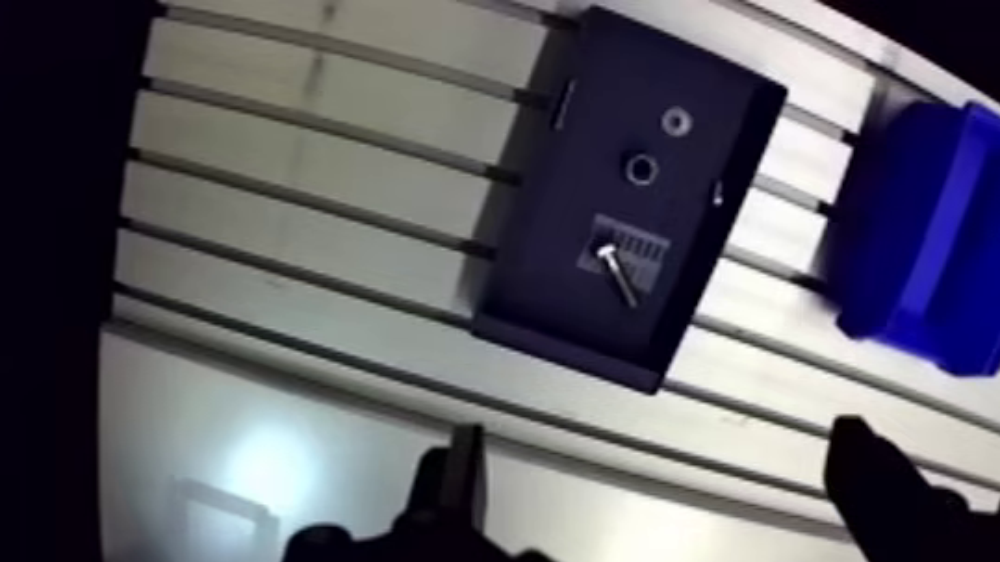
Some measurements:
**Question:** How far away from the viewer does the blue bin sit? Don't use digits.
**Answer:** Seventeen inches

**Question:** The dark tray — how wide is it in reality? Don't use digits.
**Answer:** Five inches

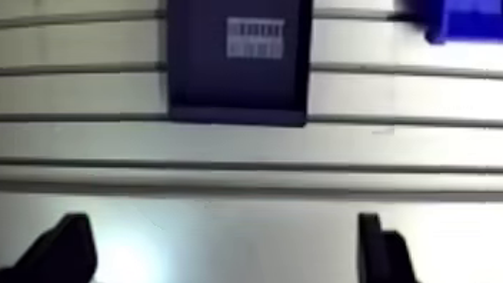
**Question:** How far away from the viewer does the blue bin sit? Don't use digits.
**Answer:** Eighteen inches

